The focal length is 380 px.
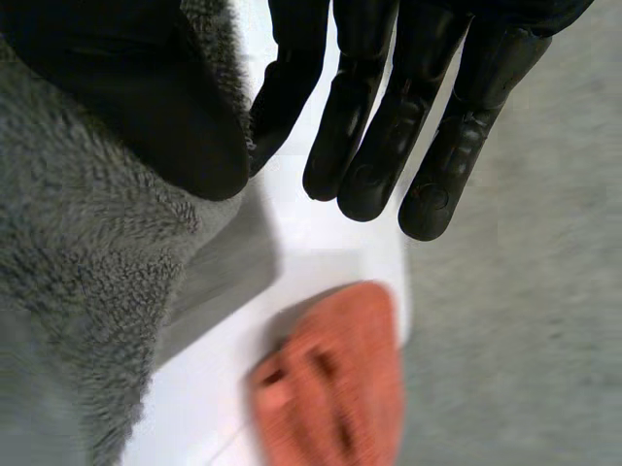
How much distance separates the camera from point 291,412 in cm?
24.4

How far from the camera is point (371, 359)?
0.330 metres

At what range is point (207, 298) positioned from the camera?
235 millimetres

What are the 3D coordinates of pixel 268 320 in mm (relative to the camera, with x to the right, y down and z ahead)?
(-29, 68, 287)

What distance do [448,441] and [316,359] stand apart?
563 millimetres

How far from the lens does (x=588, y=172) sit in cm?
48.3

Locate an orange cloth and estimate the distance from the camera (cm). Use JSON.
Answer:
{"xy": [330, 387], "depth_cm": 24.3}

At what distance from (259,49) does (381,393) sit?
30.8 cm

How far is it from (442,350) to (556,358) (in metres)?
0.161

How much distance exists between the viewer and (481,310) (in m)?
0.587

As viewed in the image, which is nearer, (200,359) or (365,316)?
(200,359)

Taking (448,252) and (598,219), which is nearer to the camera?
(598,219)

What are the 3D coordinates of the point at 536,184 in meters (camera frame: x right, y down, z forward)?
(0.310, -0.061, 0.514)

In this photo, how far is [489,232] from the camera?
0.557 metres

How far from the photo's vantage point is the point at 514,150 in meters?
0.519

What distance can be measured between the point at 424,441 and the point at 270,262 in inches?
23.04

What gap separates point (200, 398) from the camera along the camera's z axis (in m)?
0.227

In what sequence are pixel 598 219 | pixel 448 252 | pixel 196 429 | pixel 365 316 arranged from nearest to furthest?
pixel 196 429 < pixel 365 316 < pixel 598 219 < pixel 448 252
